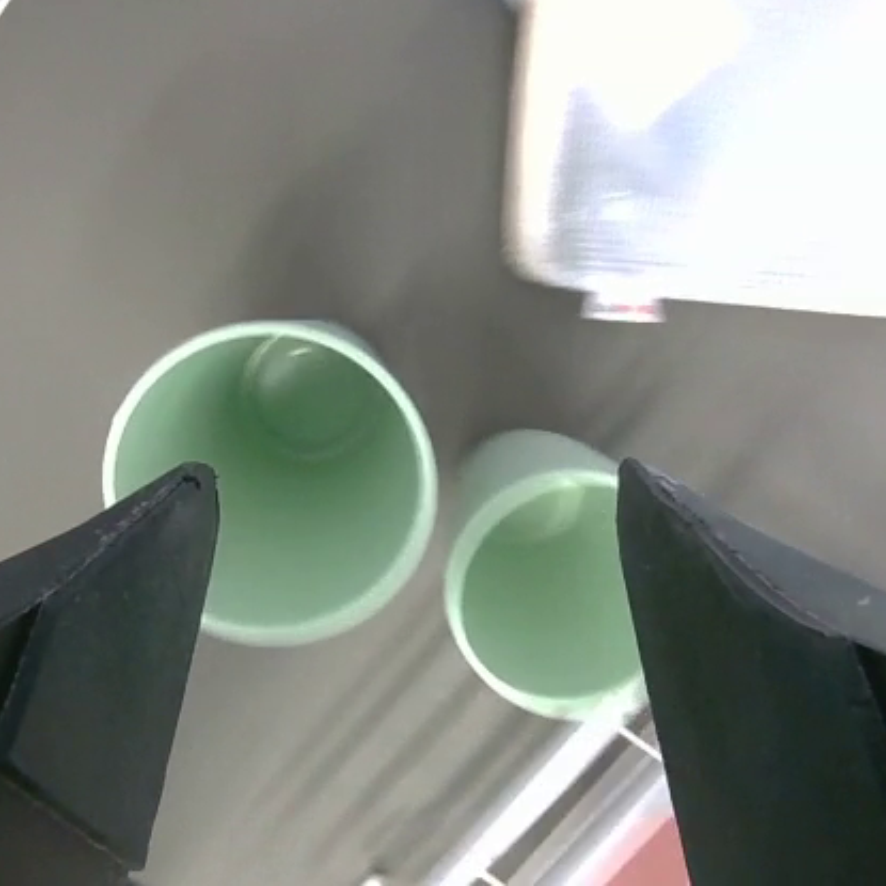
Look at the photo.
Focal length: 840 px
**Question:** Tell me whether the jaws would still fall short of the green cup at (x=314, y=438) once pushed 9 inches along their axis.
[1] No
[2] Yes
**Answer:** [1] No

